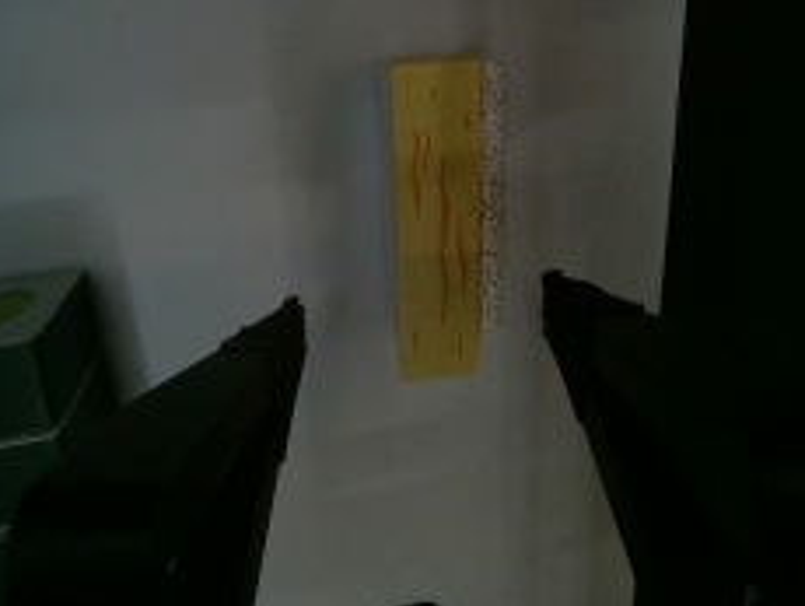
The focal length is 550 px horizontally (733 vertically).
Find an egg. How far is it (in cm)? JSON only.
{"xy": [442, 211], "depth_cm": 16.4}
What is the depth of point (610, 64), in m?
0.190
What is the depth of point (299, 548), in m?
0.221
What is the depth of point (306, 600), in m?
0.229
